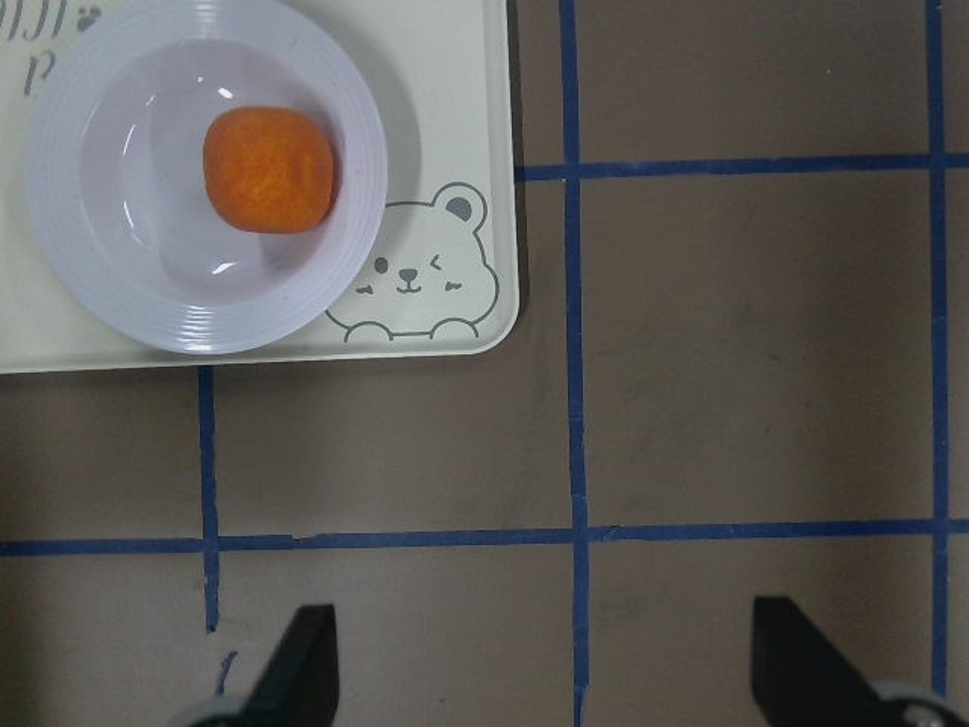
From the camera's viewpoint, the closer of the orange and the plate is the orange.
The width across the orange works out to 0.072 metres.
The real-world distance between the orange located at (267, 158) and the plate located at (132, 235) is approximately 0.132 metres.
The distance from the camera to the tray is 0.457 metres.
